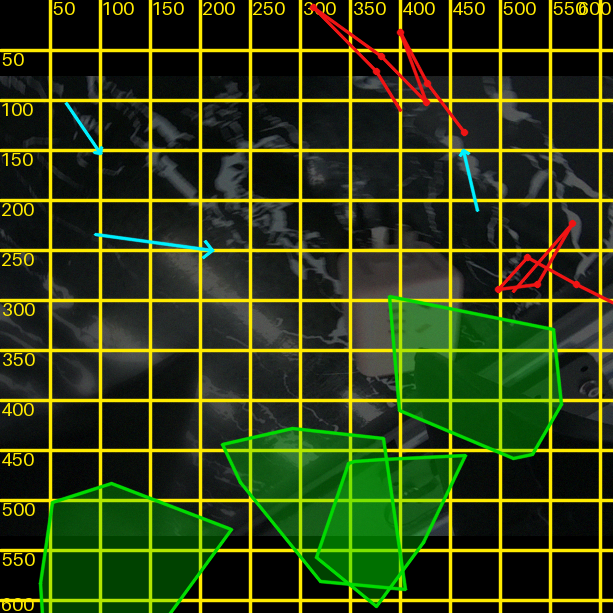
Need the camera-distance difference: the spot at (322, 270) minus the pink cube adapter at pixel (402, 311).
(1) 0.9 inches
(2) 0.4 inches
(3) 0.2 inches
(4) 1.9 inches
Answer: (4)
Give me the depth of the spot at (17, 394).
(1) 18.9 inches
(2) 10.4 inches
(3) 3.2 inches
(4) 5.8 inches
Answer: (2)
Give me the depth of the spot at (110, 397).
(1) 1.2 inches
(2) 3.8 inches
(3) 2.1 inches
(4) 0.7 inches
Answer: (2)
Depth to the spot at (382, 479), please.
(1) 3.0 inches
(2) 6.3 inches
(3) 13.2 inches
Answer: (3)
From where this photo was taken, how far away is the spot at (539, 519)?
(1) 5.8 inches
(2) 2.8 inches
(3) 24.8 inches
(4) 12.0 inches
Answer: (2)
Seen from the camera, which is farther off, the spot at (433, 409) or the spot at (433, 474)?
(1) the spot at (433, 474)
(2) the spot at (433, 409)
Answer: (1)
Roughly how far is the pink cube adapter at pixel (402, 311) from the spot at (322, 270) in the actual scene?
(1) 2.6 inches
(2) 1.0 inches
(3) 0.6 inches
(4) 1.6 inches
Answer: (1)
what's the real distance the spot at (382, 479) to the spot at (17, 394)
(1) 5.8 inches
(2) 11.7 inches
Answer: (2)
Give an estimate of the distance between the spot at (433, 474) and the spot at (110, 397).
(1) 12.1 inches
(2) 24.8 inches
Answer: (1)
